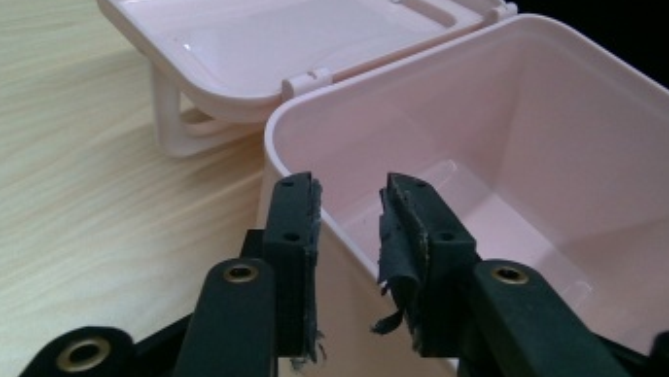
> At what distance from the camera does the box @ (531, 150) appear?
0.30m
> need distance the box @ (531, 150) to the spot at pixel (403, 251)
0.25m
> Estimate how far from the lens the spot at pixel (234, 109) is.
0.18m
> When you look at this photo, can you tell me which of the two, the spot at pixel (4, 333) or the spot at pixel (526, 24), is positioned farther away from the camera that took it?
The spot at pixel (526, 24)
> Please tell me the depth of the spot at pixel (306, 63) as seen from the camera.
0.23m
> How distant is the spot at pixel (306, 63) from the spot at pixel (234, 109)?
0.07m
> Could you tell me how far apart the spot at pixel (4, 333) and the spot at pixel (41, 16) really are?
0.27m
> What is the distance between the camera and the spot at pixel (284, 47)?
0.24m
